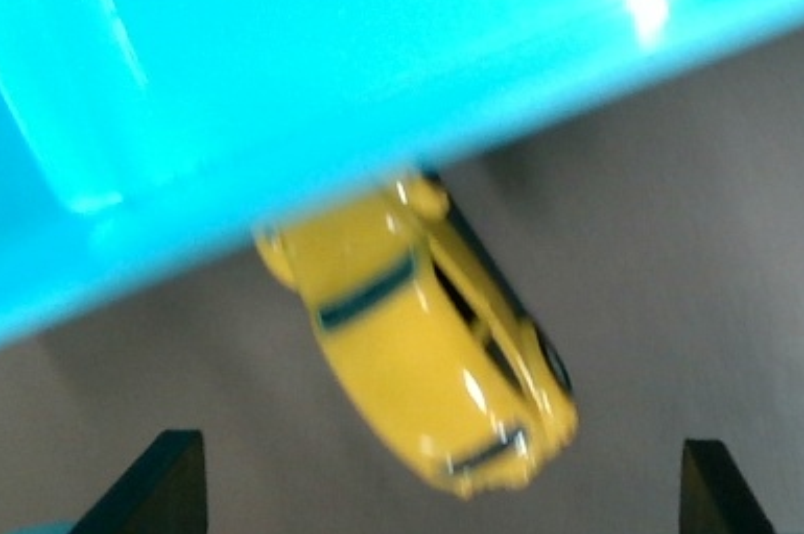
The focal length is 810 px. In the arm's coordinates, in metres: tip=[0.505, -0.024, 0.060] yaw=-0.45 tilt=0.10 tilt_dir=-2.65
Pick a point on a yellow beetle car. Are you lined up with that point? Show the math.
Yellow beetle car: pixel (427, 334)
Going straight down, the gripper lands at: (461, 408)
Error right in the image ≈ -0.007 m
Error up in the image ≈ 0.019 m
Image right, in the arm's axes = (cos(yaw), sin(yaw)) = (cos(-0.45), sin(-0.45)) = (0.900, -0.435)
Image up, in the arm's axes = (-sin(yaw), cos(yaw)) = (0.435, 0.900)
Move = error right · image right + error up · image up = -0.007 · (0.900, -0.435) + 0.019 · (0.435, 0.900) = (0.002, 0.020) m
Goal = tip + move = (0.505, -0.024) + (0.002, 0.020) = (0.507, -0.004) m
Length of the move = √(0.002² + 0.020²) = 0.02010 m
Lined up (within 0.02 m)? 0.02010 ≥ 0.02, so no
